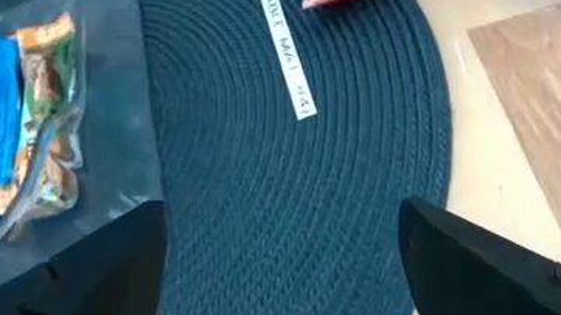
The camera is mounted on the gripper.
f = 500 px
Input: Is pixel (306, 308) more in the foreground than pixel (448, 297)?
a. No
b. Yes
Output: a
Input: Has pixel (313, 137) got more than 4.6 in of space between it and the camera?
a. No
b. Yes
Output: b
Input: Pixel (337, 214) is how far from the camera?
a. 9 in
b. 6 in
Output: a
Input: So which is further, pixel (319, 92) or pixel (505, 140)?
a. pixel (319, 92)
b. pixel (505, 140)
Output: a
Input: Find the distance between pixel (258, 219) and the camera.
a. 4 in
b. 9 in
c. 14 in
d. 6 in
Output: b
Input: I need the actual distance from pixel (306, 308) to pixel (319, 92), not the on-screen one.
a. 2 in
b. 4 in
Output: b
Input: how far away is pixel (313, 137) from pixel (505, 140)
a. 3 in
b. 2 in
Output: a
